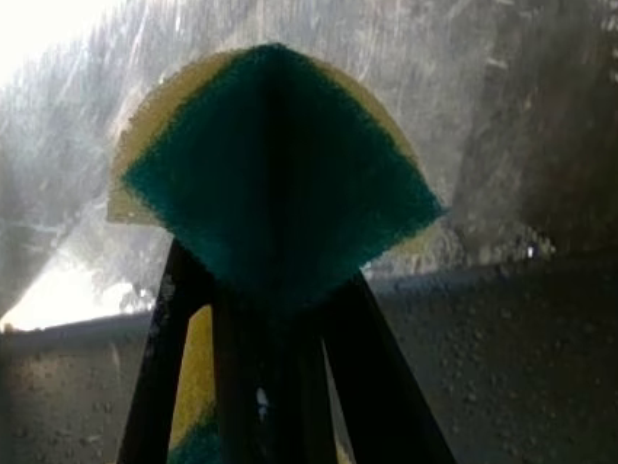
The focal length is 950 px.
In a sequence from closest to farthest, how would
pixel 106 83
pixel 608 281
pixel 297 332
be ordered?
pixel 297 332 < pixel 106 83 < pixel 608 281

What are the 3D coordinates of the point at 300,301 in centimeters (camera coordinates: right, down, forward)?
(-0.1, 0.8, 10.5)

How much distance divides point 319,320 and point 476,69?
1.224ft

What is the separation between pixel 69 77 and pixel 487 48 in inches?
7.71

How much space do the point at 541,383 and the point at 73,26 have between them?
255 mm

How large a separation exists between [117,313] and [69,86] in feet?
0.361

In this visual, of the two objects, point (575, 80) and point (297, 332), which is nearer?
point (297, 332)

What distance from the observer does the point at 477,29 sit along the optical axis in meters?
0.455

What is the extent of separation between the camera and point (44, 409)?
1.274ft

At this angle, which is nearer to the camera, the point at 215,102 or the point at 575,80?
the point at 215,102

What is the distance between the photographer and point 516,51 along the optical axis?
0.466 m

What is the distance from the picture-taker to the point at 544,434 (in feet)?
1.331

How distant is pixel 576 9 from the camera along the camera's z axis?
0.470m

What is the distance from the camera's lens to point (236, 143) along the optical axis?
0.352ft

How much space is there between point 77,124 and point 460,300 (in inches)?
8.26

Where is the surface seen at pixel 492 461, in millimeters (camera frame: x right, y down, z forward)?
(71, 92, 387)

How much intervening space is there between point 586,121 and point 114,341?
0.840ft

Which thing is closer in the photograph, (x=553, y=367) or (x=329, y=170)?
(x=329, y=170)

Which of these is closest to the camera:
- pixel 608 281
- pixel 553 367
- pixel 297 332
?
pixel 297 332

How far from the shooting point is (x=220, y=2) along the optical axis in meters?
0.404

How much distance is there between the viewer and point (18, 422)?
37.9 cm

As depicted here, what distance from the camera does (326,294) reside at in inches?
4.17

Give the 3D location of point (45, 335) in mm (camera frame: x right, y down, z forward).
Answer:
(-122, 48, 424)
